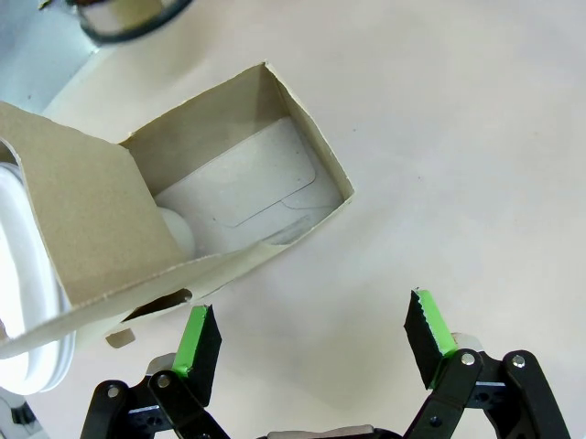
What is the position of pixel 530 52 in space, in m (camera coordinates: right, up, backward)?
(0.219, 0.158, -0.220)

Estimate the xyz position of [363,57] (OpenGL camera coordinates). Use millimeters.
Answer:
(57, 135, -241)

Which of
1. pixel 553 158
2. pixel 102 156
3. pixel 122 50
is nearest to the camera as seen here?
pixel 102 156

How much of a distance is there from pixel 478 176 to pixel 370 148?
0.285ft

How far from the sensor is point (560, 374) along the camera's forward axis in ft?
0.658

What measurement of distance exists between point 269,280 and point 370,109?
0.150m

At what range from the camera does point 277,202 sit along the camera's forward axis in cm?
24.4

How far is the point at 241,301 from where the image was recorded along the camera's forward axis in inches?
9.60

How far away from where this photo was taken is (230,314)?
9.62 inches

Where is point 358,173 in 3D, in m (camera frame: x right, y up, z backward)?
(0.048, 0.037, -0.237)

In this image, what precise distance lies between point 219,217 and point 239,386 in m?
0.135

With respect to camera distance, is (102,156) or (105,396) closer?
(105,396)

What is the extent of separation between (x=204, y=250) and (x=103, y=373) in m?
0.167

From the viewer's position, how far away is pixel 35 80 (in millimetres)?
281

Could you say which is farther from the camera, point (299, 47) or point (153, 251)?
point (299, 47)

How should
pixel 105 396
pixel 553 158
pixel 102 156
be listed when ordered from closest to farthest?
1. pixel 105 396
2. pixel 102 156
3. pixel 553 158

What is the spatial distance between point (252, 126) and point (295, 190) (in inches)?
2.23

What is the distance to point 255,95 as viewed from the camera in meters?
0.189

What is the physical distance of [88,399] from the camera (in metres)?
0.260

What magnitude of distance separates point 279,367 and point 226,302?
6.4 cm

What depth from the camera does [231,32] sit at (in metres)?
0.259

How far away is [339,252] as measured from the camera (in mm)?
236

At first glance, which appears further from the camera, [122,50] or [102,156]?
[122,50]
